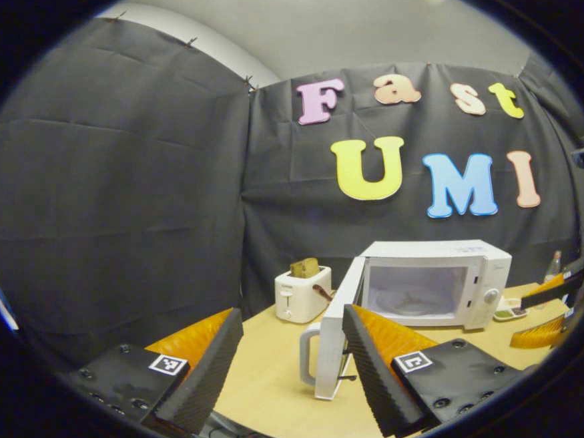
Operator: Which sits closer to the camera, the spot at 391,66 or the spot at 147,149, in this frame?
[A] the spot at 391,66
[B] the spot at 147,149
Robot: [B] the spot at 147,149
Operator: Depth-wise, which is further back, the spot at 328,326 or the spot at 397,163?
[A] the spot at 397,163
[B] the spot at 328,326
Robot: [A] the spot at 397,163
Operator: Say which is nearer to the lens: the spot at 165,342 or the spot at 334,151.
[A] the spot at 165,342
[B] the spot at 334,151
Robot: [A] the spot at 165,342
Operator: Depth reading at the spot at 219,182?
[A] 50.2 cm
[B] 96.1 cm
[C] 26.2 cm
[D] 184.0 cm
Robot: [B] 96.1 cm
